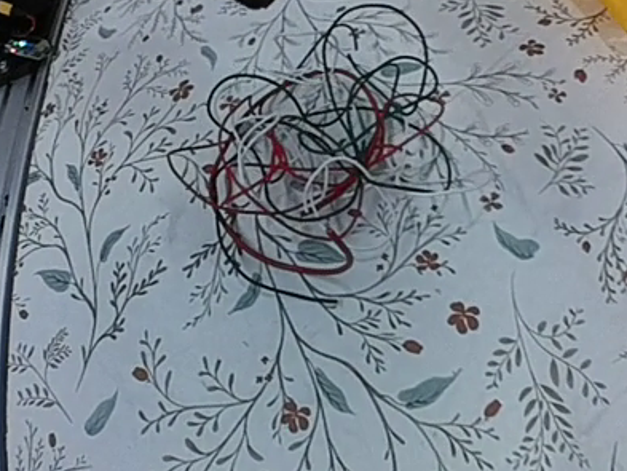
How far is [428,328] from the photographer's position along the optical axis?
26.1cm

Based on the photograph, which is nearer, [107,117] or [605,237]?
[605,237]

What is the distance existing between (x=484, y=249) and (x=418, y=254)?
3.5 centimetres

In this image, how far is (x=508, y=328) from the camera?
25.1 centimetres

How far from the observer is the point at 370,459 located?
237 mm

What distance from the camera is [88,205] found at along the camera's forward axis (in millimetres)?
350

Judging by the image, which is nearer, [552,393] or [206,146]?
[552,393]

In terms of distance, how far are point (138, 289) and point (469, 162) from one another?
0.678 ft

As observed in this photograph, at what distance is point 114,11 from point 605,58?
1.381 feet

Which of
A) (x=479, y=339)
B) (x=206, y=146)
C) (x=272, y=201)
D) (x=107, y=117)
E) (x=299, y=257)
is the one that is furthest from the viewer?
(x=107, y=117)

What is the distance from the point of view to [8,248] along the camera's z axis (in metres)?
0.350

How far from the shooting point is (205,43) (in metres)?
0.403

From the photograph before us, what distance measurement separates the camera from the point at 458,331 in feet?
0.842

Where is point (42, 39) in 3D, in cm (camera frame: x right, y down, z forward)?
(-26.1, -18.3, 45.2)

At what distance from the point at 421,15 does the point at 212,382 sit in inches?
11.25

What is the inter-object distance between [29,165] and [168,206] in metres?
0.147

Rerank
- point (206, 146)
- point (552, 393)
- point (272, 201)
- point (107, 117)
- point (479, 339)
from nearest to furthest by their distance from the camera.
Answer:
1. point (552, 393)
2. point (479, 339)
3. point (272, 201)
4. point (206, 146)
5. point (107, 117)

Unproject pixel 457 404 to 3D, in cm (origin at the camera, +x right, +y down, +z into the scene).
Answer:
(6.6, 8.0, 24.0)

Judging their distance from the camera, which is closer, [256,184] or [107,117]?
[256,184]

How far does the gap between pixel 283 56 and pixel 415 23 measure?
3.85 inches

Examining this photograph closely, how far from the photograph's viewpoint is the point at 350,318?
27.2cm

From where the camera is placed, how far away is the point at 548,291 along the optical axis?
0.836 feet

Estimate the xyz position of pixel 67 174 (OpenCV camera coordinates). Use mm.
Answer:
(-180, -44, 369)
